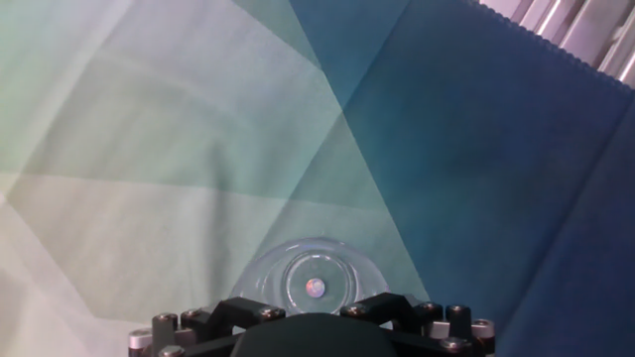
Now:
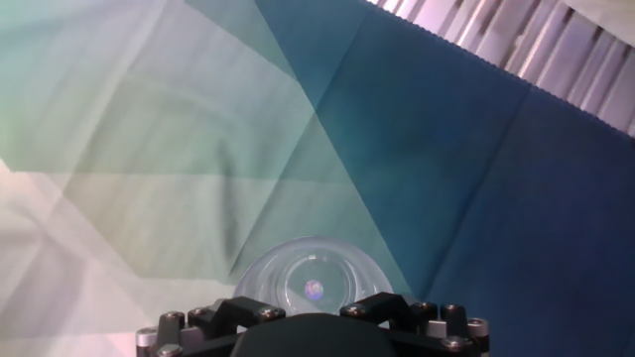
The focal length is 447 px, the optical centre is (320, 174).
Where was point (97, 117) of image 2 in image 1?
[59, 103]
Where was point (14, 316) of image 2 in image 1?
out of view
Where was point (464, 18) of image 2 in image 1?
[546, 2]
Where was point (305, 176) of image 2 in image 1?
[323, 196]
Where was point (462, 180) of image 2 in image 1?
[537, 217]
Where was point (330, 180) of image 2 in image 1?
[357, 205]
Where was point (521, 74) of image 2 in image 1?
[622, 78]
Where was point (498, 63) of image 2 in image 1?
[591, 62]
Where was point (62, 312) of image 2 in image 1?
out of view
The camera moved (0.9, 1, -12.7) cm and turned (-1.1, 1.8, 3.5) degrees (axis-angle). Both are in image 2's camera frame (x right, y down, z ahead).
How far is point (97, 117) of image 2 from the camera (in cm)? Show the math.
Match in image 1: (59, 103)
Lens distortion: small
Corrected for the turn = (59, 103) rotated by (1.1, -1.8, -3.5) degrees = (35, 110)
Parallax in x = 35 - 97 = -62 px
Pixels from centre = 35 - 320 = -285 px
Depth = (focal length * move right - pixels from centre * move ahead) / parallax = (447 * 0.9 - (-285) * (-12.7)) / (-62) = (402.3 - 3619.5) / (-62) = -3217.2 / (-62) = 51.9 cm
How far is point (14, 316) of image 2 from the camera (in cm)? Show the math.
Match in image 1: out of view, so can't triangulate
Depth ≈ 48.8 cm
